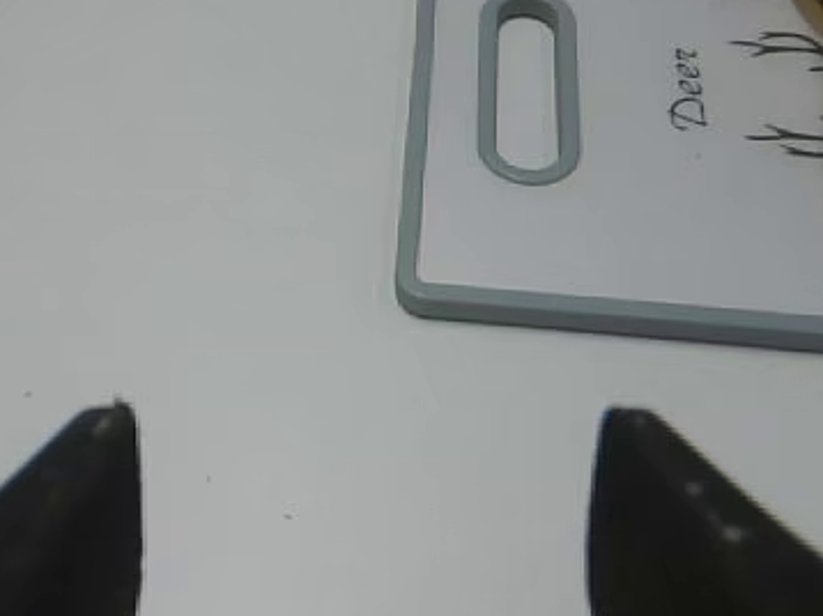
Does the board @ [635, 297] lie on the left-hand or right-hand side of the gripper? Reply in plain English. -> Pretty sure it's right.
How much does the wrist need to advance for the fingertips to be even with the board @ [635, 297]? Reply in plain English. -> Looks like 26.0 centimeters.
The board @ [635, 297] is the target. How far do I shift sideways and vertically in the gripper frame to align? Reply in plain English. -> You'd move 9.9 centimeters to the right and 10.2 centimeters down.
